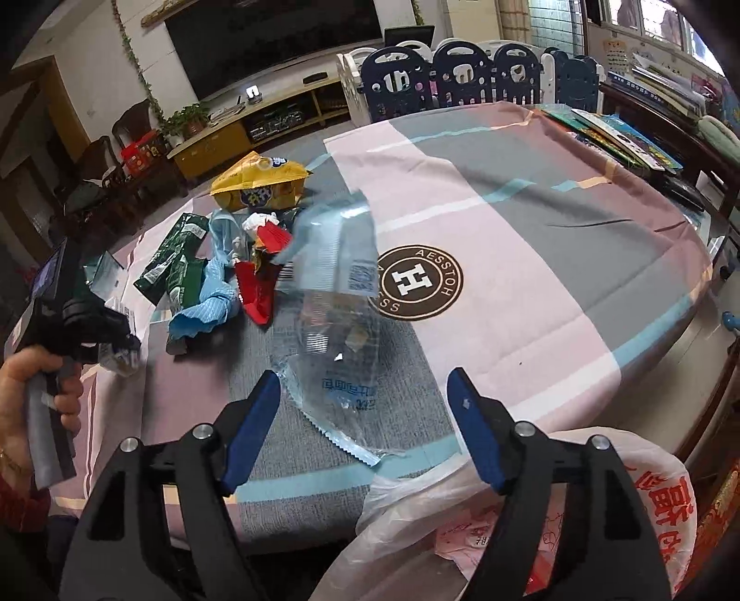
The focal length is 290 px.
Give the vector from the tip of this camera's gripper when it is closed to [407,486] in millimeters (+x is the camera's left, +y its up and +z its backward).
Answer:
(-21, -65, 0)

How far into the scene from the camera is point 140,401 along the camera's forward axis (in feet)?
0.692

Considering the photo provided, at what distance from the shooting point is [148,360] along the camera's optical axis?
241 mm

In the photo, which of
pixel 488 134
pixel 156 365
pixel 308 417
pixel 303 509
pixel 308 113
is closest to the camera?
pixel 303 509

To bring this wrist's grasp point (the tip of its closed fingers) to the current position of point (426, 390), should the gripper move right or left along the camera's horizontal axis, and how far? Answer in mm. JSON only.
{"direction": "right", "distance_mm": 37}

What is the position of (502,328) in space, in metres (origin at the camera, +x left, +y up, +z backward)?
(-0.096, -0.020, -0.184)

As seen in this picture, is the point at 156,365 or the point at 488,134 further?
the point at 488,134

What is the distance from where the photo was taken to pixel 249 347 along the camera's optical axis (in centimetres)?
22.5

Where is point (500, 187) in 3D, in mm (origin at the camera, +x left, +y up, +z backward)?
(-150, 126, -276)

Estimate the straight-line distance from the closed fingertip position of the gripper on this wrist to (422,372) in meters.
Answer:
0.063

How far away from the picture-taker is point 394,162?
351mm

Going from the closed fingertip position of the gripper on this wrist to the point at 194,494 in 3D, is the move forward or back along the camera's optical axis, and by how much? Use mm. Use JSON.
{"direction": "back", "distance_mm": 84}

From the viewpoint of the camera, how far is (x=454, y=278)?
0.724ft

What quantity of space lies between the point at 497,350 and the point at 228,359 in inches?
8.40

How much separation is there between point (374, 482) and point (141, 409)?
0.797 ft

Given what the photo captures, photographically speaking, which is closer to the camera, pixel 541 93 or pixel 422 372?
pixel 422 372

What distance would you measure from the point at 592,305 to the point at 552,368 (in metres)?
0.070

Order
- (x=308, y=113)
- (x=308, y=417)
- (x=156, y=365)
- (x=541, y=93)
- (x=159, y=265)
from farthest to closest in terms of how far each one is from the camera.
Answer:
(x=308, y=113) > (x=541, y=93) > (x=159, y=265) > (x=156, y=365) > (x=308, y=417)

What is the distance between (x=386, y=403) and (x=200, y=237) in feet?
1.046

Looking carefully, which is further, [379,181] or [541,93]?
[541,93]

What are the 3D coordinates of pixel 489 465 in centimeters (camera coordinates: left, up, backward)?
(-3.5, -4.8, -6.6)

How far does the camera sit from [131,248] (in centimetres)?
43.4

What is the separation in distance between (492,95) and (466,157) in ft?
4.572

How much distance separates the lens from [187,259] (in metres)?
0.275

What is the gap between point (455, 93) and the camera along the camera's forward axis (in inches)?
45.58

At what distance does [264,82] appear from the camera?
177.0 centimetres

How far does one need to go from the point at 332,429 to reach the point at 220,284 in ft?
0.541
